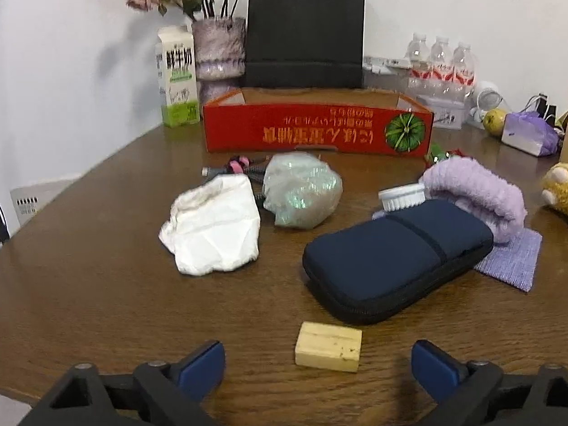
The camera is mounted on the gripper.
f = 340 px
how wide the yellow block is (cm)? Tell me briefly.
Probably around 3.2 cm.
Could you estimate how far the table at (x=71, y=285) is from the camera (cm)? Tell me briefly.
Approximately 20.7 cm.
which one closer to camera, the navy pouch or the yellow block? Tell me briefly.
The yellow block, it seems.
